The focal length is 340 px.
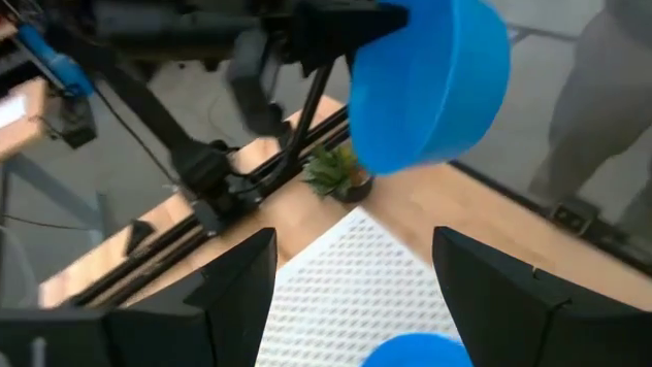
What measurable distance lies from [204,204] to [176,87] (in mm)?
2919

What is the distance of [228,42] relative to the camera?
22.1 centimetres

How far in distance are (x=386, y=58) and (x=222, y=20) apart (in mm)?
115

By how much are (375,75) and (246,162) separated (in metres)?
0.579

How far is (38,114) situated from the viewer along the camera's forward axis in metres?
1.549

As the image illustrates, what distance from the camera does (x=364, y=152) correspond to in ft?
0.795

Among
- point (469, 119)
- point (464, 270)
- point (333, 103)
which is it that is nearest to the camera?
point (464, 270)

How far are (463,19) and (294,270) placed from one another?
32.1cm

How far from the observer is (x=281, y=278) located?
39.7 cm

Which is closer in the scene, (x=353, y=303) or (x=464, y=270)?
(x=464, y=270)

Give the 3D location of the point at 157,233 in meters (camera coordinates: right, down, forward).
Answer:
(-0.352, 0.105, 0.694)

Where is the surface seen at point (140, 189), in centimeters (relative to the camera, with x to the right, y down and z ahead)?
(-124.0, 3.8, 223.0)

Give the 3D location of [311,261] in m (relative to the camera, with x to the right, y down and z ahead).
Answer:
(-0.018, 0.094, 0.402)

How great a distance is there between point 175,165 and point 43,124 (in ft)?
4.743

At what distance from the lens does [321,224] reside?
0.607 meters

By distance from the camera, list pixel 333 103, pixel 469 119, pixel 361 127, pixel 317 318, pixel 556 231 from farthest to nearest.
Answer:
pixel 333 103
pixel 556 231
pixel 317 318
pixel 361 127
pixel 469 119

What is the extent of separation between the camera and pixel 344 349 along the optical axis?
327 mm

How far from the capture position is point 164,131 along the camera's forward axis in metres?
0.528

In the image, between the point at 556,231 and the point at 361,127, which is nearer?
the point at 361,127

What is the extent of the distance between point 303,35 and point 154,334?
0.197m

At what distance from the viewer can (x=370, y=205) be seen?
1.998 ft

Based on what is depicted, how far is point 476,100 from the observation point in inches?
6.65

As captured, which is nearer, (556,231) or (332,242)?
(332,242)
